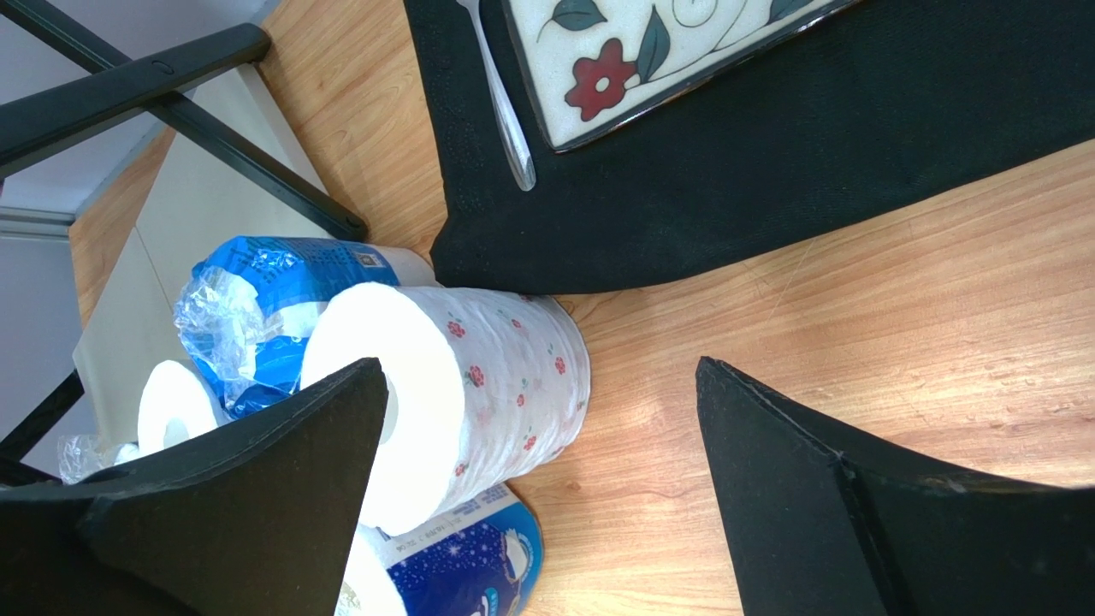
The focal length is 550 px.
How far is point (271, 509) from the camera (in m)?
0.09
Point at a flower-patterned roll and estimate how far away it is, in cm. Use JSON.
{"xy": [481, 353], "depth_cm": 24.0}
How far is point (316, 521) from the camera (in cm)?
10.6
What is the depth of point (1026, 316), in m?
0.21
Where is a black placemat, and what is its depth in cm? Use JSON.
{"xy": [926, 92], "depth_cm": 21.6}
